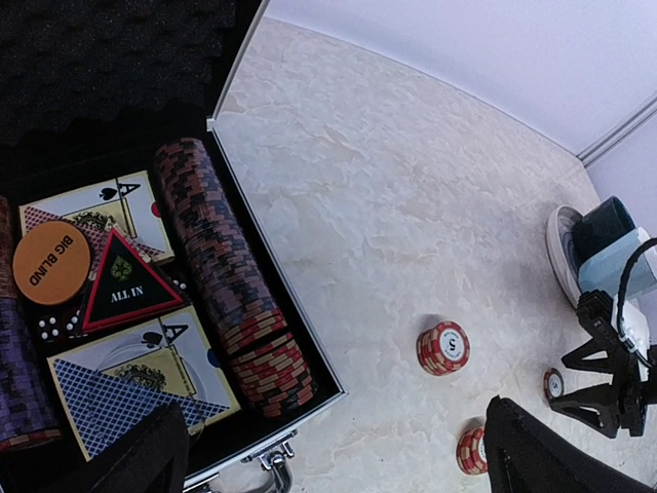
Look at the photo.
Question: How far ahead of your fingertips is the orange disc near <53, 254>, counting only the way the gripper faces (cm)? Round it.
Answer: 8cm forward.

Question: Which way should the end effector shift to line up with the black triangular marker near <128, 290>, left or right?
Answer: Left.

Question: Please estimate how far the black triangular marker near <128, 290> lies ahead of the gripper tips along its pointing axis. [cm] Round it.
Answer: Roughly 9cm ahead of the tips.

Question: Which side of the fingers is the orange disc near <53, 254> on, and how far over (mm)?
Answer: My estimate is 152mm left.

